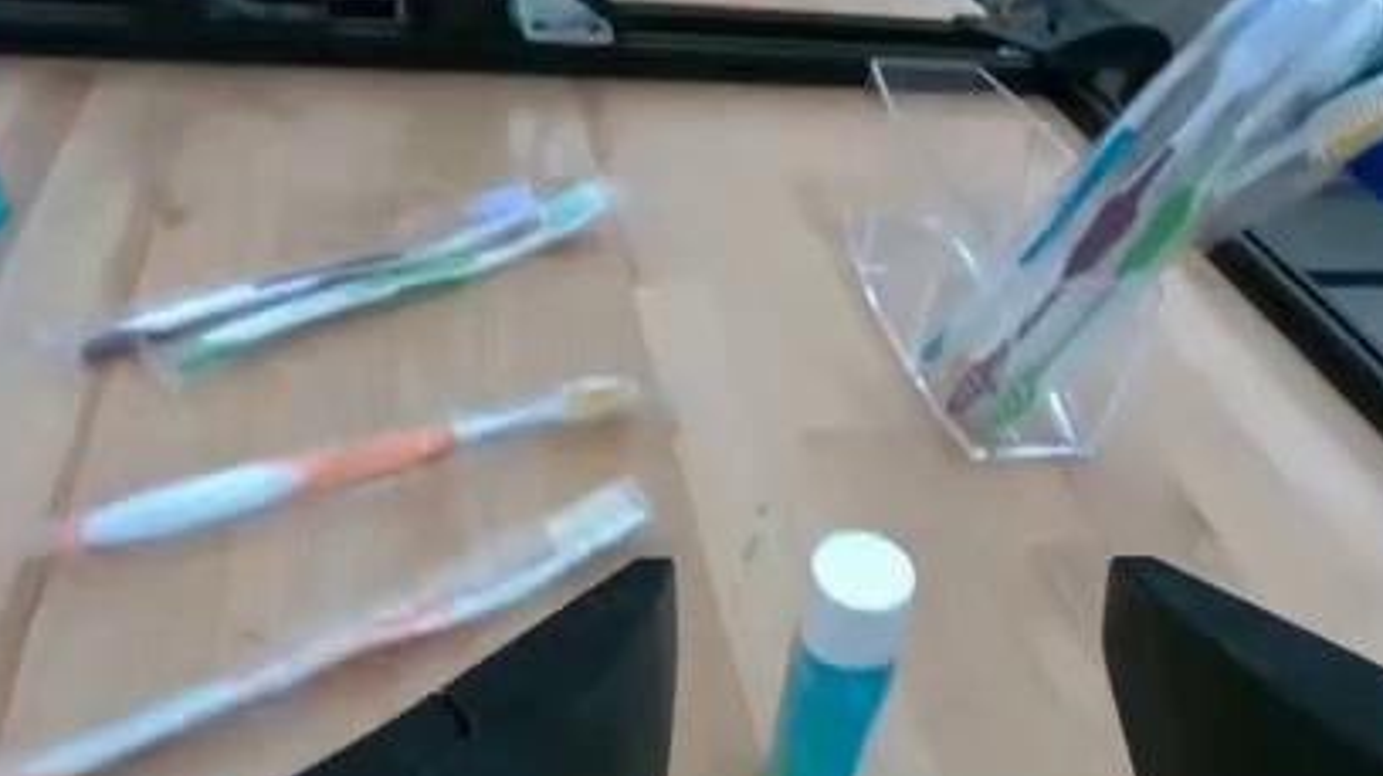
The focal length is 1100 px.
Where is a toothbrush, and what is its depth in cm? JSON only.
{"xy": [205, 503], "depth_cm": 32.5}
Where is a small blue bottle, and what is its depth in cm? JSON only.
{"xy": [852, 631], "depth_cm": 23.0}
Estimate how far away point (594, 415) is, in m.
0.39
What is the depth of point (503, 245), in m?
0.46
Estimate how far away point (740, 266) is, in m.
0.49
